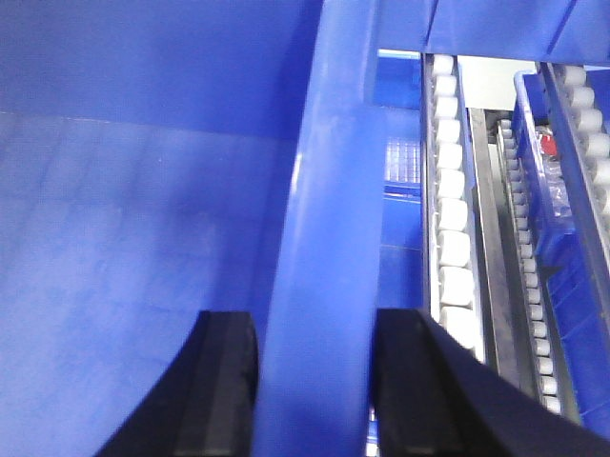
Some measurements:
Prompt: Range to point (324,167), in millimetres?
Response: 114

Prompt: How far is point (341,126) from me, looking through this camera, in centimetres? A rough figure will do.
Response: 12

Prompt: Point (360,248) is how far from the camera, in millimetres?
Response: 104

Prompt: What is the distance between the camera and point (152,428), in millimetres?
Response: 74

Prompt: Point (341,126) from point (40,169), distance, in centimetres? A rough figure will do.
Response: 26

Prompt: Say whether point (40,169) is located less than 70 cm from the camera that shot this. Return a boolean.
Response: True

